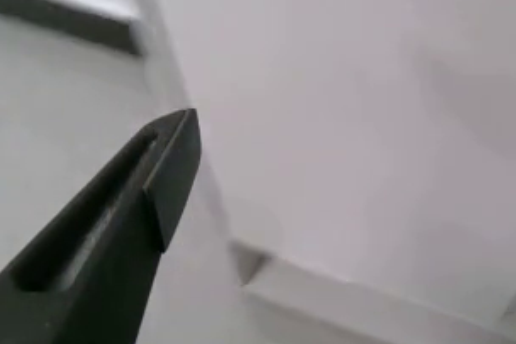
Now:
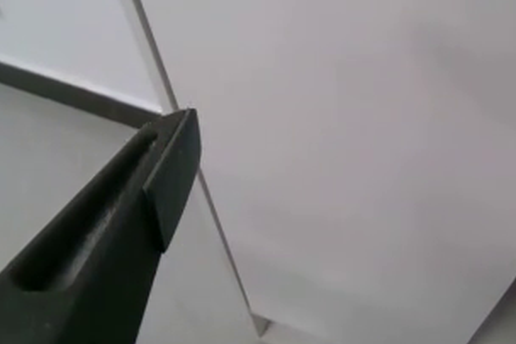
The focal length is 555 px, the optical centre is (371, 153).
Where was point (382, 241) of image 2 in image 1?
out of view
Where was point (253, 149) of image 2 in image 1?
out of view
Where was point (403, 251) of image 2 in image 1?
[476, 0]
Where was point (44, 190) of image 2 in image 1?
out of view
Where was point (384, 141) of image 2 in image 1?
out of view
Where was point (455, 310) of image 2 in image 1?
out of view
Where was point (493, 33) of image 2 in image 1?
out of view
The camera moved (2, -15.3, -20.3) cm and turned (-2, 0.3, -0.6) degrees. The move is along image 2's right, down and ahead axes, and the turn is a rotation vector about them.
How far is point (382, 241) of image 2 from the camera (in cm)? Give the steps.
In image 1: out of view, so can't triangulate
Estimated depth ≈ 44.0 cm
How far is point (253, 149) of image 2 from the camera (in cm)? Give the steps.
In image 1: out of view, so can't triangulate
Estimated depth ≈ 38.9 cm
